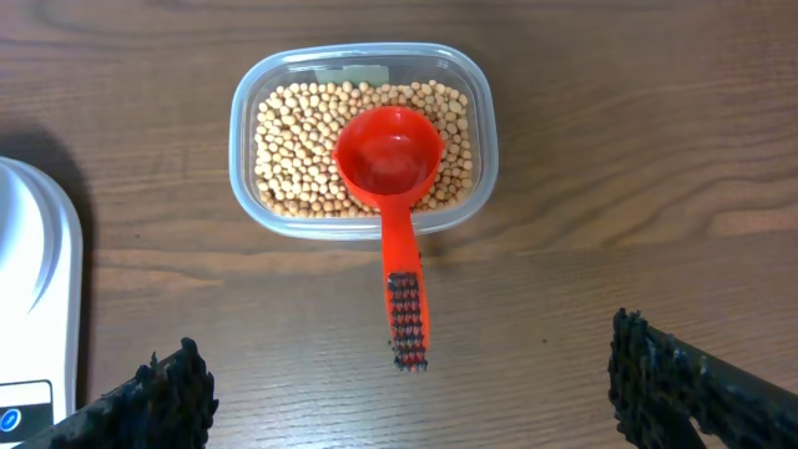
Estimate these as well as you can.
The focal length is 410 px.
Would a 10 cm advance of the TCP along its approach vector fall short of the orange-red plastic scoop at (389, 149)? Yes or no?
yes

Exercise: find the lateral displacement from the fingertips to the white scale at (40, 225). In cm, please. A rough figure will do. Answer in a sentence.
To line the gripper up with the white scale at (40, 225), it needs to move 24 cm to the left.

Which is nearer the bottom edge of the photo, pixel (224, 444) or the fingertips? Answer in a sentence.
Pixel (224, 444) is nearer the bottom of the photo than the fingertips.

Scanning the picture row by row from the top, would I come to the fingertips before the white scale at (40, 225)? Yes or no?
No.

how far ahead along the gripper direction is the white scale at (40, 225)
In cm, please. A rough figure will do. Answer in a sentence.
Only counting the approach direction, the white scale at (40, 225) is forward of the fingertip plane by 17 cm.

